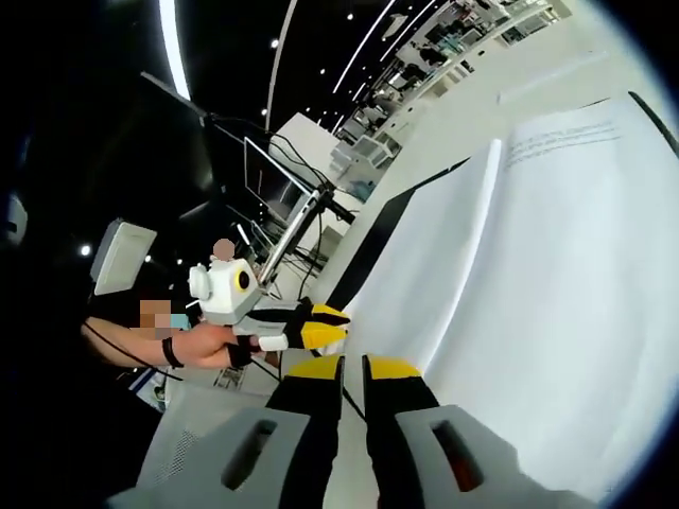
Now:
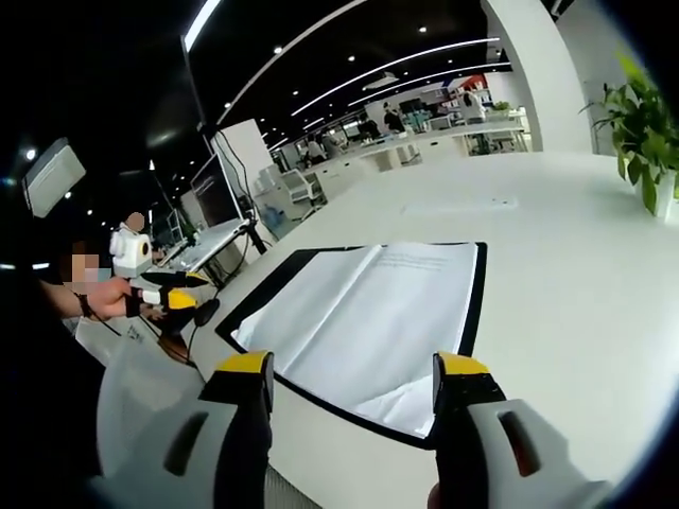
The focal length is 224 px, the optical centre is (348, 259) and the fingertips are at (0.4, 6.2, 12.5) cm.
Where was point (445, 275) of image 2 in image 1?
[627, 139]
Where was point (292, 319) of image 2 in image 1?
[407, 291]
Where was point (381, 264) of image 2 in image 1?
[521, 159]
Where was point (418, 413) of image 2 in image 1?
out of view
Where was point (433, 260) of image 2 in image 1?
[594, 128]
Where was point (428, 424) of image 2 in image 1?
out of view
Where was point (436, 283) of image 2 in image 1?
[625, 152]
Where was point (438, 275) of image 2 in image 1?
[620, 141]
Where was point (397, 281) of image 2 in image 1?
[563, 170]
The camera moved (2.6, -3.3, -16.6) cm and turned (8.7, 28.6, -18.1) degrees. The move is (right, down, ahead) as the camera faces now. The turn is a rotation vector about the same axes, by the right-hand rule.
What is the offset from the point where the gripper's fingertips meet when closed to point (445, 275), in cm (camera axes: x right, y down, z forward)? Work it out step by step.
In image 1: (627, 139)
Lens distortion: too large to triangulate
Depth by eye ≈ 29.9 cm
Right of the camera ≈ 13.8 cm
Down from the camera ≈ 2.2 cm
Offset = (right, down, depth) − fingertips = (13.8, 2.2, 29.9) − (0.4, 6.2, 12.5) = (13.4, -4.0, 17.4) cm
Between the fingers? no
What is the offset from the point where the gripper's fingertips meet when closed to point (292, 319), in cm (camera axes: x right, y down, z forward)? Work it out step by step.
In image 1: (407, 291)
Lens distortion: too large to triangulate
Depth by eye ≈ 35.1 cm
Right of the camera ≈ -9.2 cm
Down from the camera ≈ 9.9 cm
Offset = (right, down, depth) − fingertips = (-9.2, 9.9, 35.1) − (0.4, 6.2, 12.5) = (-9.6, 3.7, 22.6) cm
Between the fingers? no
